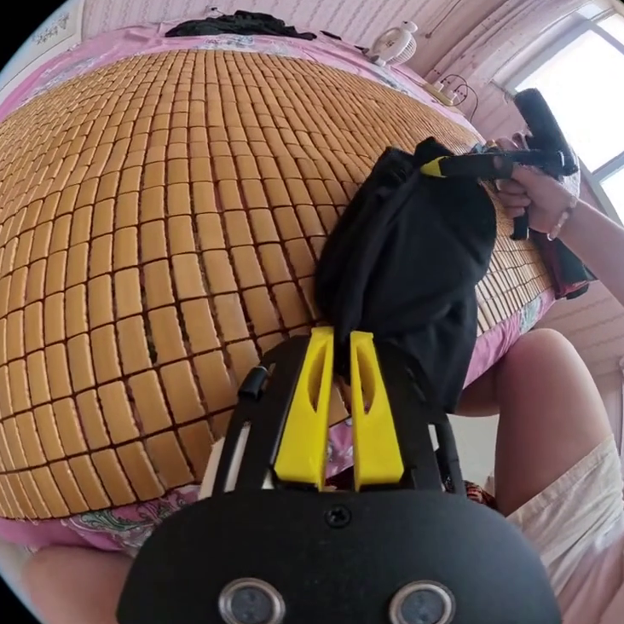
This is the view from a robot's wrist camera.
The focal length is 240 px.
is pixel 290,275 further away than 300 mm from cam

No

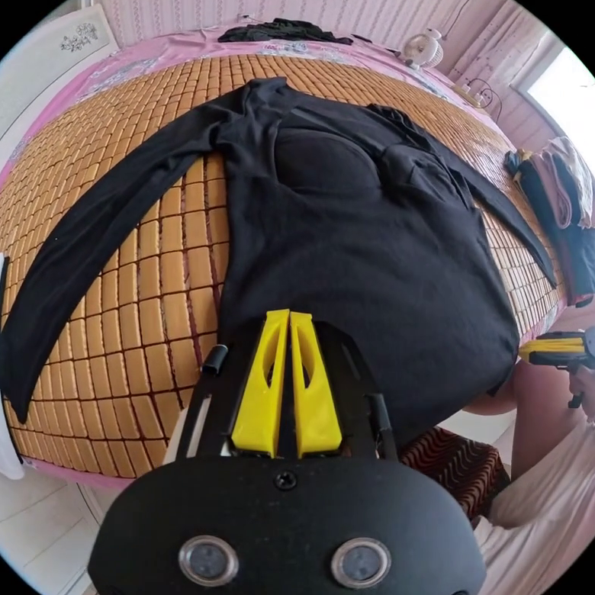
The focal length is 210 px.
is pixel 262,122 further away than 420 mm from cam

No

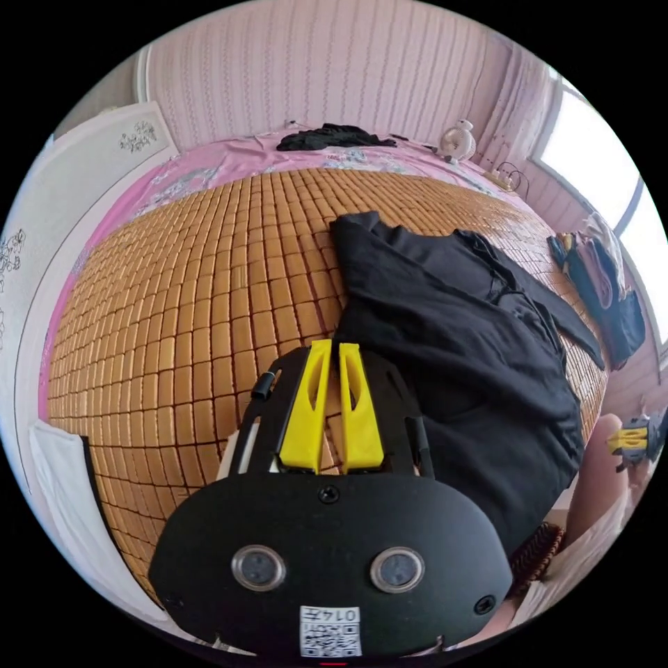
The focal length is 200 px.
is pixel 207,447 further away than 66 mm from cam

Yes

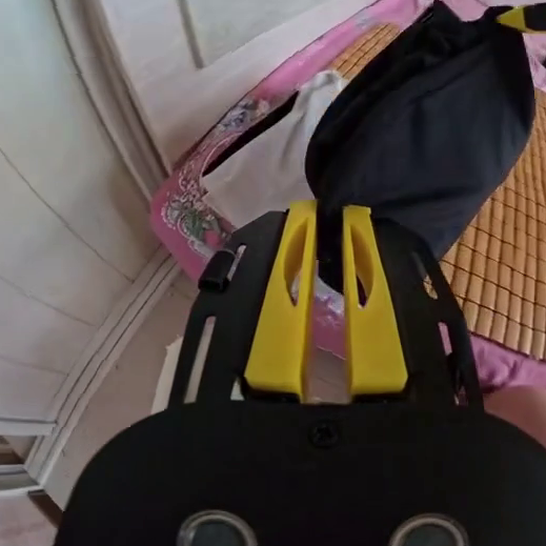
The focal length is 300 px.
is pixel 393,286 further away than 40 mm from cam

Yes

